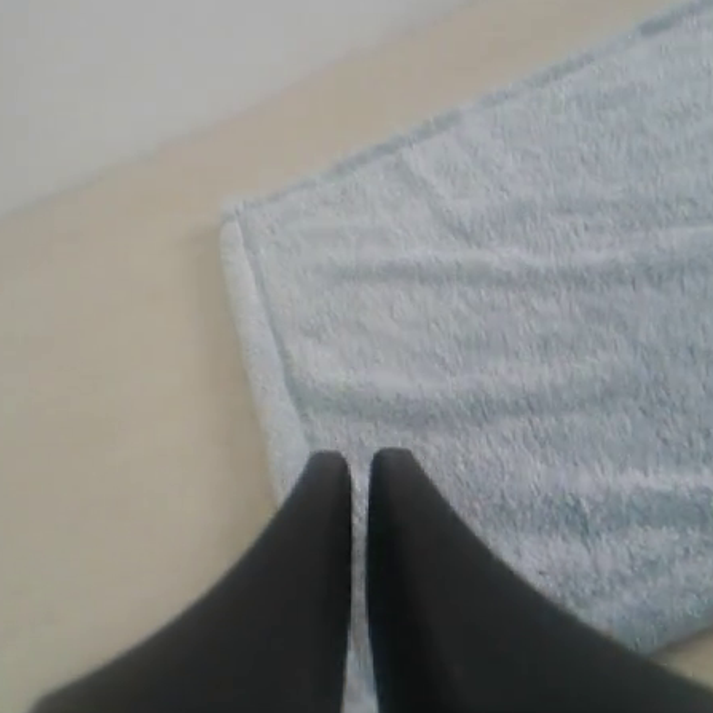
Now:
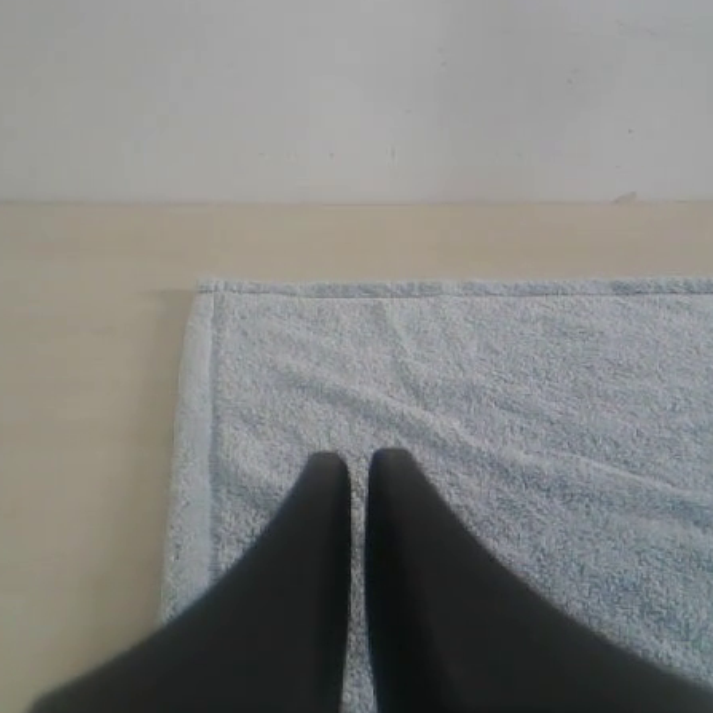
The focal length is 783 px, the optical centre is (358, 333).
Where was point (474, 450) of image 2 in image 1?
[542, 271]
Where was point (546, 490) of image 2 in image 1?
[630, 281]
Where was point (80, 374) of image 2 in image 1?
[142, 348]
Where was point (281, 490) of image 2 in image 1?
[361, 388]
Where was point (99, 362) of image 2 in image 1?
[156, 330]
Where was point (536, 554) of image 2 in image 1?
[639, 352]
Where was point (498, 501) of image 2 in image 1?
[583, 314]
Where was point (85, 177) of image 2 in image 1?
[79, 154]
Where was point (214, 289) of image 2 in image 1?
[236, 213]
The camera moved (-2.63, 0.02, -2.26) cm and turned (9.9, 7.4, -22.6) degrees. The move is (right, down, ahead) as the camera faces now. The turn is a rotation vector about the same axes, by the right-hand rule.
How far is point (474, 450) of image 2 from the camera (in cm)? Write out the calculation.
In image 1: (542, 271)
Lens distortion: small
Without the rotation = (542, 271) rotated by (-9.9, -7.4, 22.6) degrees = (424, 458)
Disparity in x = 424 - 474 = -50 px
Pixels from centre = 424 - 358 = 66 px
Depth = (focal length * move right - pixels from centre * move ahead) / disparity = (783 * (-2.63) - 66 * (-2.26)) / (-50) = (-2059.29 - (-149.16)) / (-50) = -1910.13 / (-50) = 38.2 cm
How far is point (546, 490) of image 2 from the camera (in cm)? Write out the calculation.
In image 1: (630, 281)
Lens distortion: small
Without the rotation = (630, 281) rotated by (-9.9, -7.4, 22.6) degrees = (499, 500)
Disparity in x = 499 - 546 = -47 px
Pixels from centre = 499 - 358 = 141 px
Depth = (focal length * move right - pixels from centre * move ahead) / disparity = (783 * (-2.63) - 141 * (-2.26)) / (-47) = (-2059.29 - (-318.66)) / (-47) = -1740.63 / (-47) = 37.0 cm
